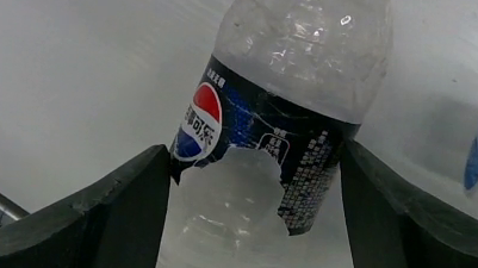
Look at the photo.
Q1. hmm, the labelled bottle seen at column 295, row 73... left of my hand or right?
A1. right

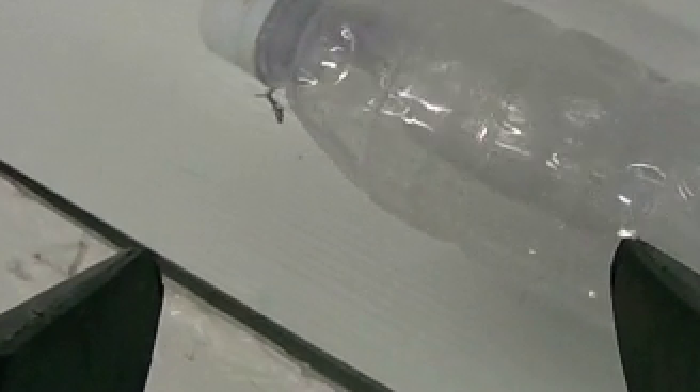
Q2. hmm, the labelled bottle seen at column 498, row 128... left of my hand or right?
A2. right

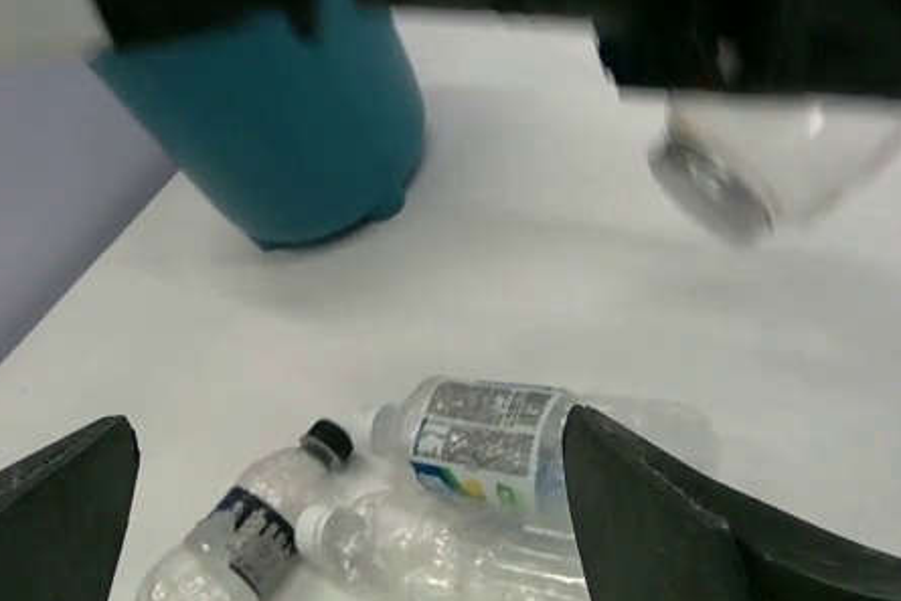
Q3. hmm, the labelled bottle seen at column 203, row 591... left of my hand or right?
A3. left

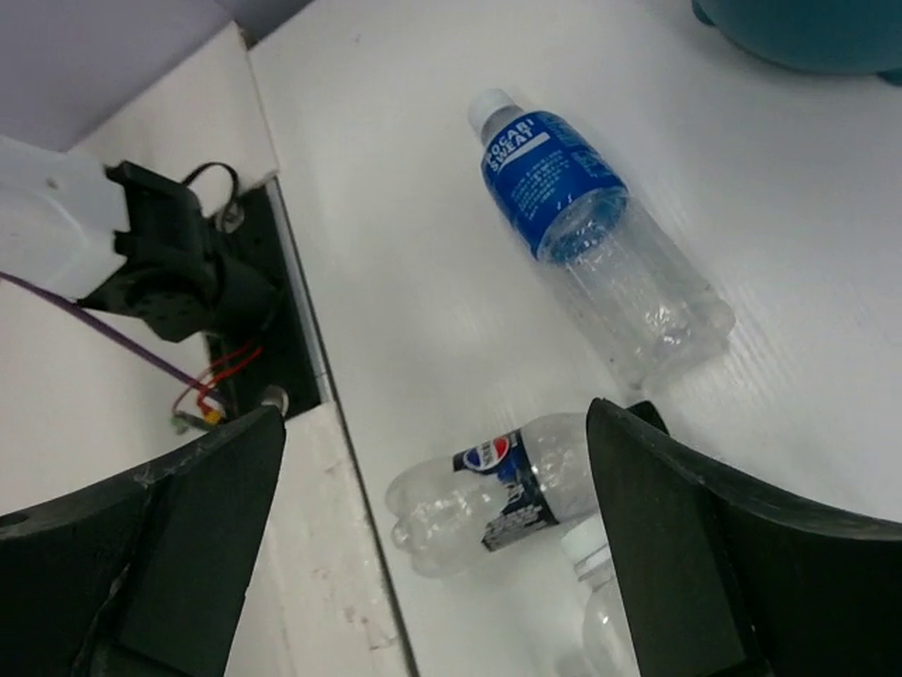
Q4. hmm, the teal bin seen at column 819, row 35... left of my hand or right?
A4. right

